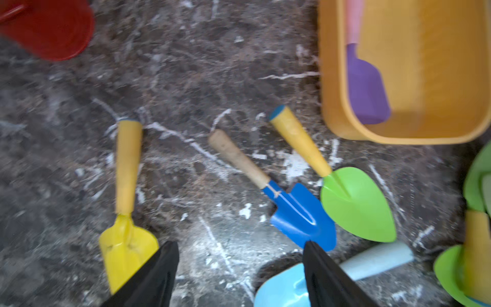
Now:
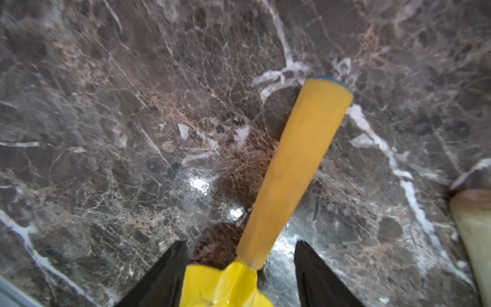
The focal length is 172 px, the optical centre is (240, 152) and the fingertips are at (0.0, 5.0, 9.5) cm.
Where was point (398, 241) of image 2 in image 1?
[205, 170]
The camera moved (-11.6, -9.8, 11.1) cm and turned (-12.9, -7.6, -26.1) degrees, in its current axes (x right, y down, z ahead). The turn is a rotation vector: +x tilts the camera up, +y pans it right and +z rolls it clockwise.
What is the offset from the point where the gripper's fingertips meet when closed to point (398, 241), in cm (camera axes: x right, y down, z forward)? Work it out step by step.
In image 1: (205, 170)
Lens distortion: small
Without the rotation = (205, 170) rotated by (12.9, 7.6, 26.1) degrees = (232, 120)
Parallax in x = 232 - 398 = -166 px
Pixels from centre = 232 - 240 = -8 px
Depth = (focal length · move right - pixels from centre · move ahead) / parallax = (172 · (-11.6) - (-8) · 11.1) / (-166) = (-1995.2 - (-88.8)) / (-166) = -1906.4 / (-166) = 11.5 cm
Right of the camera ≈ 10.6 cm
Down from the camera ≈ 5.6 cm
Offset = (right, down, depth) - fingertips = (10.6, 5.6, 11.5) - (0.0, 5.0, 9.5) = (10.6, 0.6, 2.0) cm
If I closed now, would that point be between the fingertips? no
